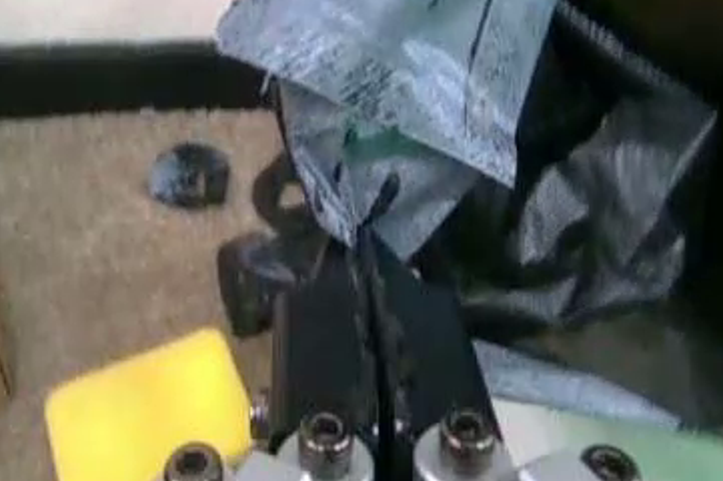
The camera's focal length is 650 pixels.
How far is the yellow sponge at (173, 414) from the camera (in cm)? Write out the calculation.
True size ≈ 11.3 cm
Opposite edges: (53, 460), (244, 387)
Size in pixels = sqrt((244 - 53)^2 + (460 - 387)^2) = 204 px
Distance = focal length * true size / size in pixels = 650 * 11.3 / 204 = 36.0 cm
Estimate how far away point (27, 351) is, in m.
0.419
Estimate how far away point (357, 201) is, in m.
0.137
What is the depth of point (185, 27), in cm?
50.1
